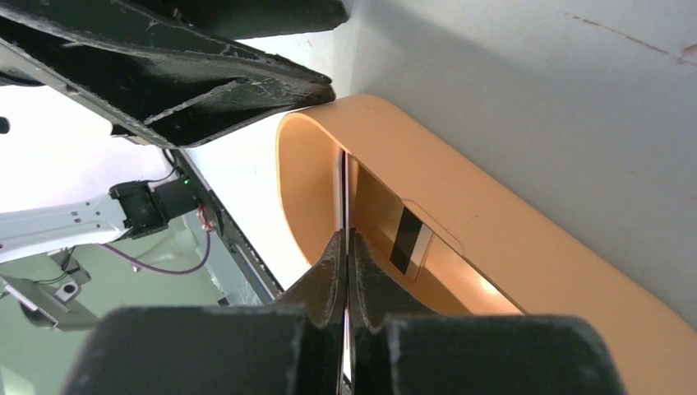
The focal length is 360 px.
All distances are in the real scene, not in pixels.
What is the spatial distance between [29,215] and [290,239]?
1.128 ft

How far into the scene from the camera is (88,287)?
1.018 m

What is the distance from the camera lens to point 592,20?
92 mm

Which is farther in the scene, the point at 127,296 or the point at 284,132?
the point at 127,296

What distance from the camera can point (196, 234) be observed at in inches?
37.96

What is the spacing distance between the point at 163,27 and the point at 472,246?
0.403 feet

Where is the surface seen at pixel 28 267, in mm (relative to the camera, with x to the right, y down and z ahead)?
(-789, 169, 855)

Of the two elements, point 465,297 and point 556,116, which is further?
point 465,297

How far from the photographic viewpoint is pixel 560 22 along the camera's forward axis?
0.320ft

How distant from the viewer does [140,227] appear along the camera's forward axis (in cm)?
55.3

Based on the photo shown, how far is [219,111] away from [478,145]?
11.4 cm

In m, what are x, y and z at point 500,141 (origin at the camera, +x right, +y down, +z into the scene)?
(0.053, -0.020, 0.127)

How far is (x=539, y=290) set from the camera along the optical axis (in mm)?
95

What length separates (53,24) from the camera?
0.101 metres

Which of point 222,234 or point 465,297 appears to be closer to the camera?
point 465,297

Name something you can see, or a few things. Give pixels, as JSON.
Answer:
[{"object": "thin credit card", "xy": [344, 177]}]

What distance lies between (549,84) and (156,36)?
127mm

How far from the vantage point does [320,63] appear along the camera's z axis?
0.195m
